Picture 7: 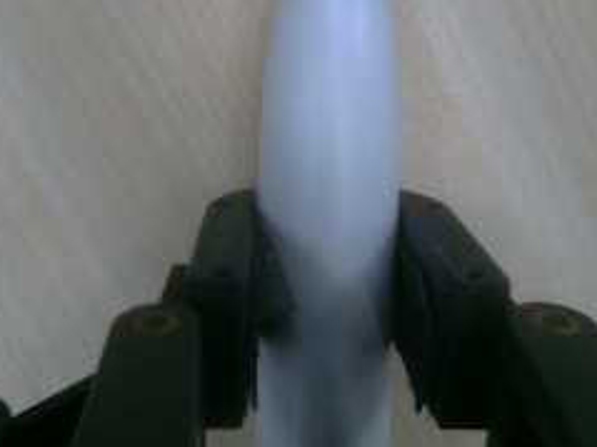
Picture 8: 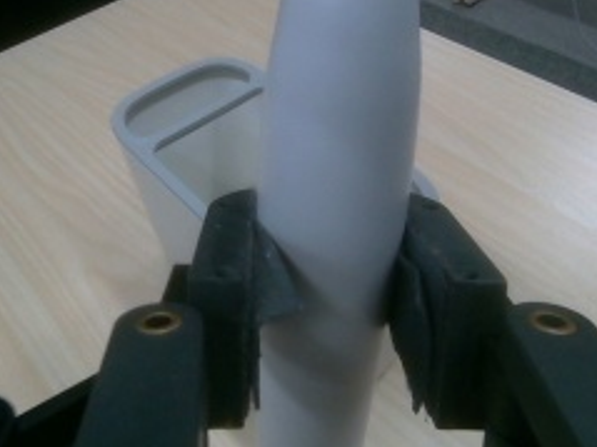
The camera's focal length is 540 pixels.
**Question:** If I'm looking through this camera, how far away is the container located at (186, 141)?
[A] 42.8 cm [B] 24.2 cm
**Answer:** B

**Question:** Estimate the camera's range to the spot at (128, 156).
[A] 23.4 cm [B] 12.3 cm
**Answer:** A

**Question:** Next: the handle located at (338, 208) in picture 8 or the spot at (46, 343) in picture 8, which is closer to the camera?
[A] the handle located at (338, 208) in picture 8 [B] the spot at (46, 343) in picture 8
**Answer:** A

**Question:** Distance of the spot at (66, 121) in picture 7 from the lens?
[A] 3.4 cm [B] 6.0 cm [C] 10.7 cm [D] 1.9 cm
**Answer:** C

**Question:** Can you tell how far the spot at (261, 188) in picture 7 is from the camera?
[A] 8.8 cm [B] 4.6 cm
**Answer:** A

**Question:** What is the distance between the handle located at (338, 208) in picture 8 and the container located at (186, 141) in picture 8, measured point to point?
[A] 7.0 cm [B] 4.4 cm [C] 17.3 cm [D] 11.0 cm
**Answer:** C

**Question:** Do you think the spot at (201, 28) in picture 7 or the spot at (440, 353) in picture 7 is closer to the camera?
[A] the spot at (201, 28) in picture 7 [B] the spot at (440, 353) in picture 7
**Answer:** B

